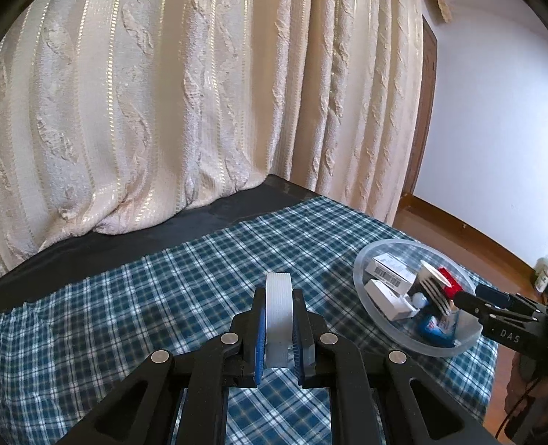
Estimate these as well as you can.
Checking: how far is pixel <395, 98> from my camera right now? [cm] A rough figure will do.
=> Roughly 91 cm.
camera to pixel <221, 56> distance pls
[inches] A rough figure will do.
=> Approximately 16 in.
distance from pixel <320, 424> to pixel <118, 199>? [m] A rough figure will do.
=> It comes to 0.45 m.
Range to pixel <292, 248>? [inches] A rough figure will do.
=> Approximately 14 in.
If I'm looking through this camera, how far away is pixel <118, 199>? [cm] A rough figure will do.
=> 35 cm or so.
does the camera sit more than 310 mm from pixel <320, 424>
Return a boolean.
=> False
